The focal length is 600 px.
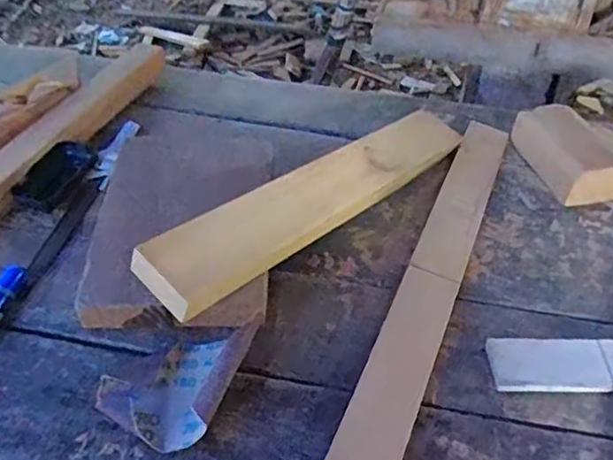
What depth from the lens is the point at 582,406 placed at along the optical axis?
48.1 cm

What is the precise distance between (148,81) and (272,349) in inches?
19.47

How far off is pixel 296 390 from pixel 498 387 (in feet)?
0.548

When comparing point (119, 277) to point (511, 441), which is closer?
point (511, 441)

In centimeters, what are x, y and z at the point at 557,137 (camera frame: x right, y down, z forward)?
(29.3, -10.7, 70.5)

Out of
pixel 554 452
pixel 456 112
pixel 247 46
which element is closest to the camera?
pixel 554 452

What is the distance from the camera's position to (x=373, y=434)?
1.440 feet

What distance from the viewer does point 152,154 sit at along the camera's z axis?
0.628 metres

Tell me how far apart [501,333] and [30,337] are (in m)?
0.422

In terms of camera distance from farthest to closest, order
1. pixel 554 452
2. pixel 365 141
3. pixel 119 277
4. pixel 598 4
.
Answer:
pixel 598 4, pixel 365 141, pixel 119 277, pixel 554 452

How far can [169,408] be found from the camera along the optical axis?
47.4cm

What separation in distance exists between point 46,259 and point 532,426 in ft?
1.581

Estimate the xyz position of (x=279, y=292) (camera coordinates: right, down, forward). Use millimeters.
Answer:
(-26, 60, 578)

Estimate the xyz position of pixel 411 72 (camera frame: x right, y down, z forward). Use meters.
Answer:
(0.429, -0.637, 2.478)

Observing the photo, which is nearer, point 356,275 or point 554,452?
point 554,452

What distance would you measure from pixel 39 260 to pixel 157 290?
0.678 ft

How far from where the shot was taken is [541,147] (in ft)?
2.382

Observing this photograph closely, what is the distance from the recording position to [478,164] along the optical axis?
712mm

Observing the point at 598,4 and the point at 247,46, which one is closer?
the point at 598,4

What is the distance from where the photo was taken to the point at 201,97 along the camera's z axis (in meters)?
0.862

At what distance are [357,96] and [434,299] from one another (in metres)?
0.445

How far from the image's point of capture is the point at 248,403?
480 millimetres

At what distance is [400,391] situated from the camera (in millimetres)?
469
